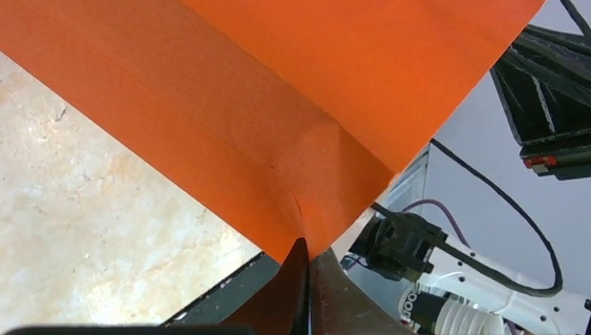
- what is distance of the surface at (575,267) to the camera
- Around 30.8 in.
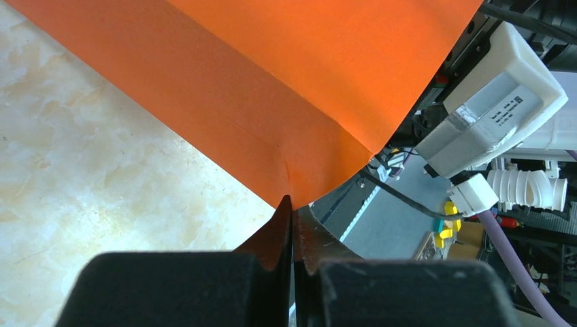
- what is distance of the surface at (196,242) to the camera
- Around 12.8 in.
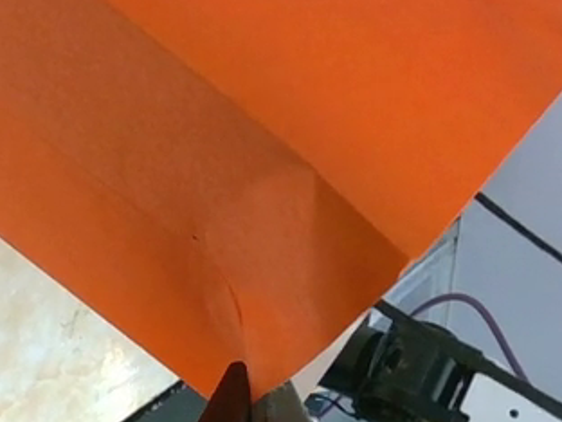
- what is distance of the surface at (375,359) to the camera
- Around 23.9 in.
